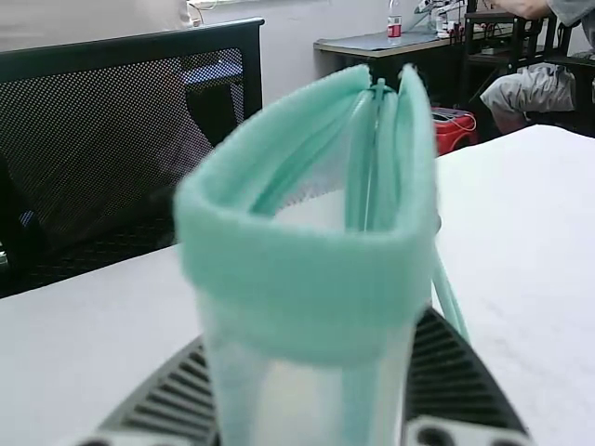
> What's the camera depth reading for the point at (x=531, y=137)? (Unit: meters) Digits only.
0.657
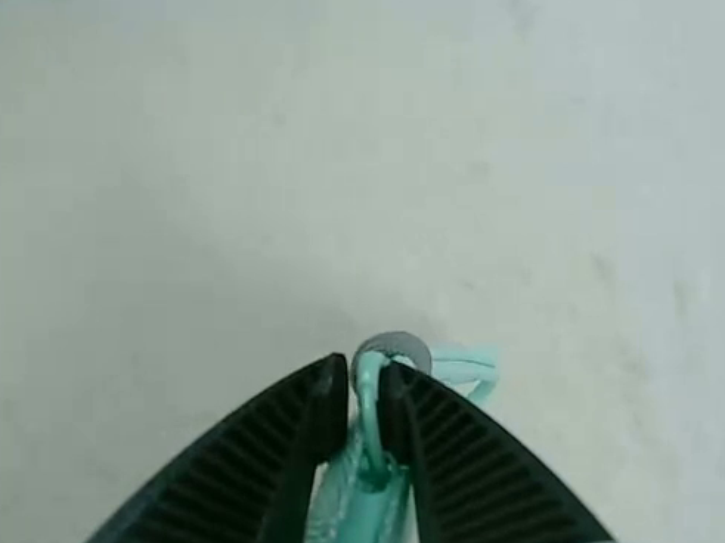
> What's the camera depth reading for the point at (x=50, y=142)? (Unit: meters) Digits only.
0.336
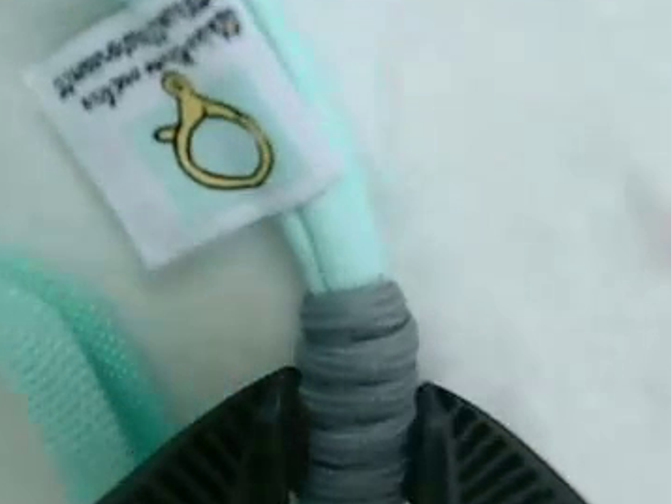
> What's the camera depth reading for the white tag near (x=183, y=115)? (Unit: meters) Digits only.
0.130
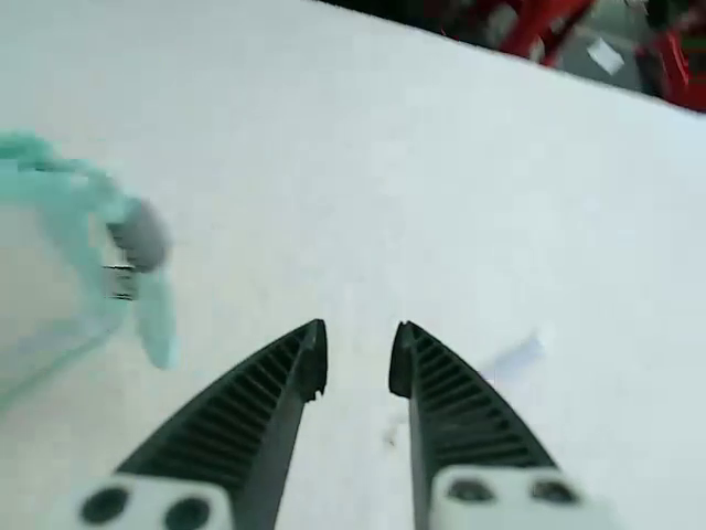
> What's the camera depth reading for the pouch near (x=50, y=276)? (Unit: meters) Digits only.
0.303
